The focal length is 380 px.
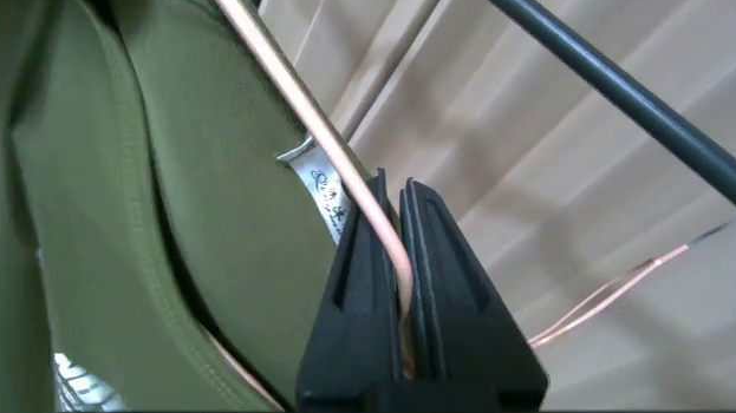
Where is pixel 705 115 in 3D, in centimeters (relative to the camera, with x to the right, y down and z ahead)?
(36.3, -9.8, 40.7)

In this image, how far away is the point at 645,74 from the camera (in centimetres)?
42.6

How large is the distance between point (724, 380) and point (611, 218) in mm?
264

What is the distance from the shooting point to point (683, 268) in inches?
18.93

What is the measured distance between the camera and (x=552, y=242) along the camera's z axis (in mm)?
566

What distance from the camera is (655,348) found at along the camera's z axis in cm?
53.7

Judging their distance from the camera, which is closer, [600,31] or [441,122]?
[600,31]

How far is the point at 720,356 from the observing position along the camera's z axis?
49.6 centimetres

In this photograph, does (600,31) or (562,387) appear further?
(562,387)

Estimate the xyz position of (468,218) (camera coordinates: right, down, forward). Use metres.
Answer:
(0.167, 0.021, 0.635)

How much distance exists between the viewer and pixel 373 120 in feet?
2.19

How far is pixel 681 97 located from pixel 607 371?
0.42 meters

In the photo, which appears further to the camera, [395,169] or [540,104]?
[395,169]

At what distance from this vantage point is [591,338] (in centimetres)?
58.7

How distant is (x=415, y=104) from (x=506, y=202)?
0.21 m

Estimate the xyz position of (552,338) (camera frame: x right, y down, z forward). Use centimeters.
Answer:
(30.3, 21.7, 62.3)

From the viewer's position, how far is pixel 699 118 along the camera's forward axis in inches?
16.19

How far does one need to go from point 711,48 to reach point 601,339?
414mm

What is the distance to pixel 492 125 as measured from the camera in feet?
1.79

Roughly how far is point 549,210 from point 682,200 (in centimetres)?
15.0

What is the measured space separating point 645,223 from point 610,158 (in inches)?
3.79
